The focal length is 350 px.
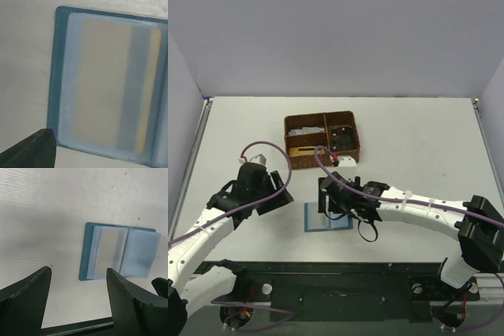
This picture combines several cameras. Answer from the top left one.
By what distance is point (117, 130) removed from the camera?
24.0 cm

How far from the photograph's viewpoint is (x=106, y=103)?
9.47 inches

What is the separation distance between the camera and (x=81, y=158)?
268 millimetres

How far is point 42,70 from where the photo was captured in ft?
0.888

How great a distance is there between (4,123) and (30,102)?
31 millimetres

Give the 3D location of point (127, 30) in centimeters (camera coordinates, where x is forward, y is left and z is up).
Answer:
(22.7, -2.9, 3.5)

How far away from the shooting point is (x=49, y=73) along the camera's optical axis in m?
0.268

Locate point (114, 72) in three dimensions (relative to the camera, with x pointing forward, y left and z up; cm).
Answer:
(23.5, -2.1, 0.8)

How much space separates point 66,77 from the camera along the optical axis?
0.251m

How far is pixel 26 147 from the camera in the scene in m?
0.122

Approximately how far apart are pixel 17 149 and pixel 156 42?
130mm

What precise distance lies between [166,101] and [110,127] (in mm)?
44

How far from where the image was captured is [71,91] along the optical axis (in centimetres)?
25.1

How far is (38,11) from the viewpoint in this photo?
265 millimetres

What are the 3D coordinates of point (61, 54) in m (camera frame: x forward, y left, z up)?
(0.260, 0.015, 0.022)

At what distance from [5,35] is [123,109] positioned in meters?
0.110

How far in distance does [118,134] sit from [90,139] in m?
0.021
